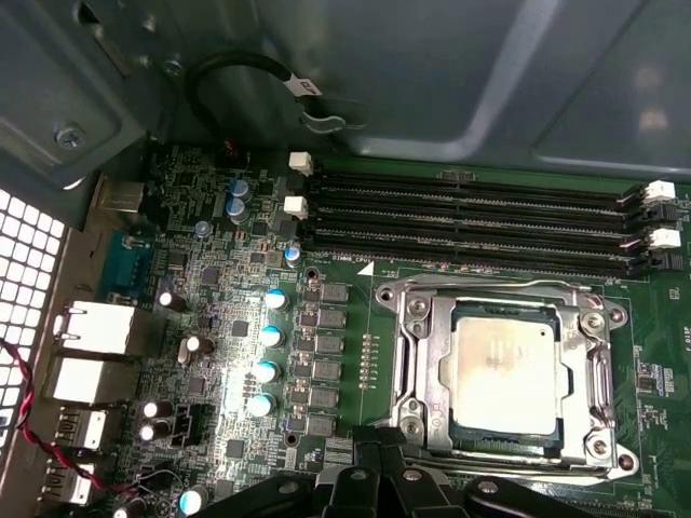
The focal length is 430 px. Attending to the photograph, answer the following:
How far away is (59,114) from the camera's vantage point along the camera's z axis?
11.8 centimetres

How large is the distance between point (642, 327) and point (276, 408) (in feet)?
0.499

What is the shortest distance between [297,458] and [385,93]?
0.143 meters

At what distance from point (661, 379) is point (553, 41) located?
0.445 feet

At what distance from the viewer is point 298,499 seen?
0.093 metres

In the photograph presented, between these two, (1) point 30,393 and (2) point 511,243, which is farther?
(2) point 511,243

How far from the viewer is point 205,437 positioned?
0.165 meters

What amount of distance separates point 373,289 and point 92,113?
0.381 ft

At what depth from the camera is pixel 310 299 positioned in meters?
0.178

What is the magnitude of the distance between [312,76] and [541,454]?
163 millimetres

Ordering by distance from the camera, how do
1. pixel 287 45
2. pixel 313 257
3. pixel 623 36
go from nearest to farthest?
1. pixel 623 36
2. pixel 287 45
3. pixel 313 257

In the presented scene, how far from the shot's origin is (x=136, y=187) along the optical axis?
6.56 inches

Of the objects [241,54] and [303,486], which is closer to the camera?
[303,486]

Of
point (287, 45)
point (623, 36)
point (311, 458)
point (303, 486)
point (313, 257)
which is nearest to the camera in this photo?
point (303, 486)

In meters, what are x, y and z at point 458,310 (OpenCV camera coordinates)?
(0.045, 0.018, 0.172)

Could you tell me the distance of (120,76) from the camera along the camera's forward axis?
12.7 cm

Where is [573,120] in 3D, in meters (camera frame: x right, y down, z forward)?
(0.086, -0.054, 0.158)

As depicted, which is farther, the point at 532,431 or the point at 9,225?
the point at 532,431

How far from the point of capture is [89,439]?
0.497 ft

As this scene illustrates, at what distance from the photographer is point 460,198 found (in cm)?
18.6

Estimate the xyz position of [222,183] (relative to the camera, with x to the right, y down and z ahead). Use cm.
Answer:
(-5.6, -3.7, 19.4)

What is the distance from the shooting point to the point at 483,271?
179mm

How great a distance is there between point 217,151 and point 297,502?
156mm
